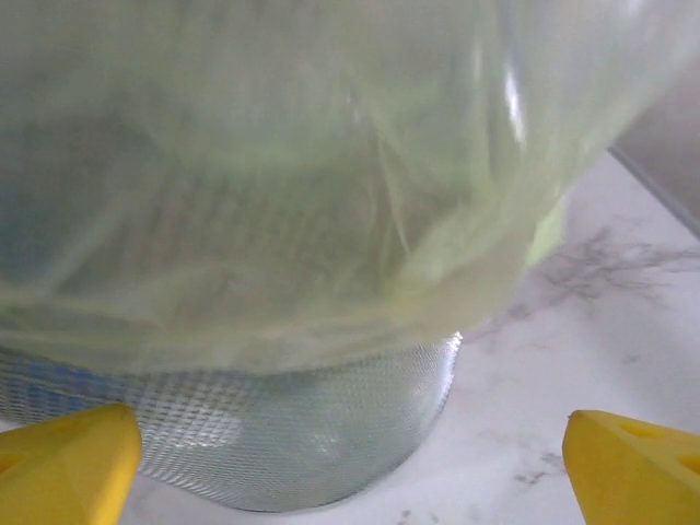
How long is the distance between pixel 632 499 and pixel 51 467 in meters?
0.096

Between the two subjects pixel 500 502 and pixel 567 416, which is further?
pixel 567 416

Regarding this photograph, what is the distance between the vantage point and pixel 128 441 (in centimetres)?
9.0

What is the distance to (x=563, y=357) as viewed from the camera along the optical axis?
0.278 m

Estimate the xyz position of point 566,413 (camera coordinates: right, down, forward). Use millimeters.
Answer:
(129, 88, 255)

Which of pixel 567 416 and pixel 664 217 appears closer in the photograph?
pixel 567 416

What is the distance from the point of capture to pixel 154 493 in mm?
253

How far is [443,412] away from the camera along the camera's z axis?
0.869 ft

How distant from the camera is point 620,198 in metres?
0.363

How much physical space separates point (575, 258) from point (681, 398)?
0.377ft

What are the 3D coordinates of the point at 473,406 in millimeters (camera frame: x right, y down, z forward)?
(76, 87, 265)

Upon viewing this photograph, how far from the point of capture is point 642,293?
301 mm

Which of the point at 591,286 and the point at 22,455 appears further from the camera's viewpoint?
the point at 591,286

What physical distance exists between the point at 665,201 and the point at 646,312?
5.02 inches

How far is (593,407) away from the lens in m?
0.256

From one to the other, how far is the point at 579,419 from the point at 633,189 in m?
0.355

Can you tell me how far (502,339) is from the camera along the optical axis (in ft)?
0.956

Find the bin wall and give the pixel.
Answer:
(275, 439)
